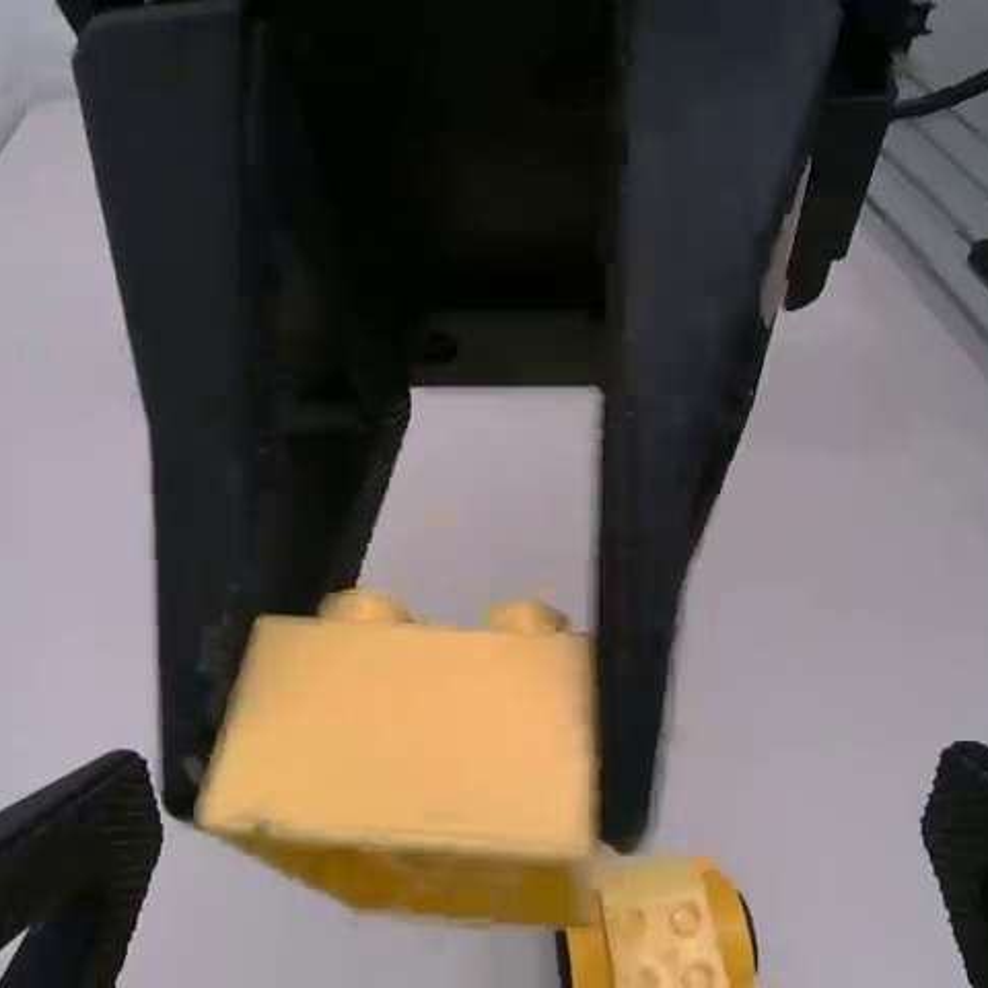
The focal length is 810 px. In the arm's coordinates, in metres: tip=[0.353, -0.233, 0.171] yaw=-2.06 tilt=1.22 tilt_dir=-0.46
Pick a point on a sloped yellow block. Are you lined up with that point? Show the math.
Sloped yellow block: pixel (402, 762)
Going straight down, the gripper lands at: (544, 793)
Offset right in the picture ≈ -0.009 m
Offset up in the picture ≈ -0.011 m (as if seen from straight overhead; perspective puts the point's pixel above the landing spot)
Picture right, in the arm's axes = (cos(yaw), sin(yaw)) = (cos(-2.06), sin(-2.06)) = (-0.470, -0.883)
Picture up, in the arm's axes = (-sin(yaw), cos(yaw)) = (0.883, -0.470)
Move = offset right × picture right + offset up × picture up = -0.009 × (-0.470, -0.883) + (-0.011) × (0.883, -0.470) = (-0.005, 0.013) m
New position = tip + move = (0.353, -0.233) + (-0.005, 0.013) = (0.348, -0.220) m
Distance to move = √((-0.005)² + 0.013²) = 0.014 m
Lined up (within 0.02 m)? 0.014 < 0.02, so yes
